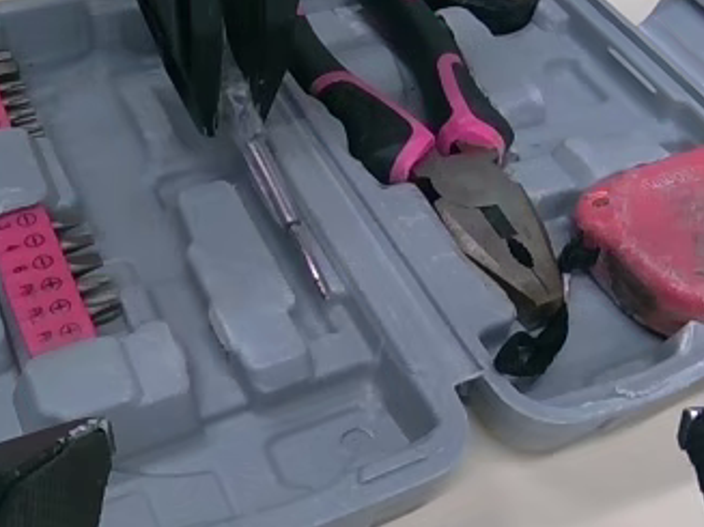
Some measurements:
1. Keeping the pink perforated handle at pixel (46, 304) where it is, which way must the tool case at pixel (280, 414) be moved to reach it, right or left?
left
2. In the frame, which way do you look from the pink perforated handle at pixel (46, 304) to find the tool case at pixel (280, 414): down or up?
down
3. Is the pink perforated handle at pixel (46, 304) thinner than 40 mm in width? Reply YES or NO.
YES
